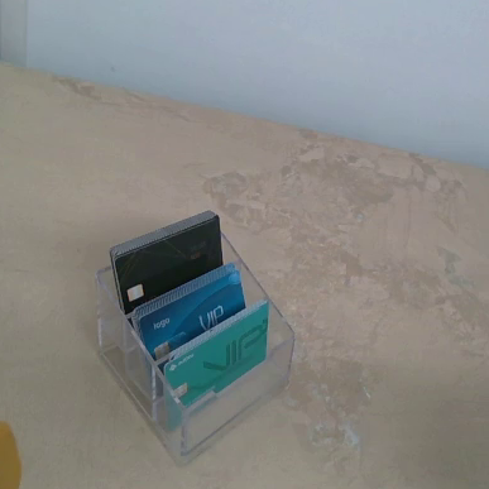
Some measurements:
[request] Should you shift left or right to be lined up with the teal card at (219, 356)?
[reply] left
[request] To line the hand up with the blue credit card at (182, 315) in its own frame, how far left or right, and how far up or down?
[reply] left 47 mm, then down 101 mm
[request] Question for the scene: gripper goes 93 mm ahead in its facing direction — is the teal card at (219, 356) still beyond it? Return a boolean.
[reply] true
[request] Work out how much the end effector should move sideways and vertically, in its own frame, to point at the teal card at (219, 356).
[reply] left 23 mm, then down 130 mm
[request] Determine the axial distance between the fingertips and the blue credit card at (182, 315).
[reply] approx. 199 mm
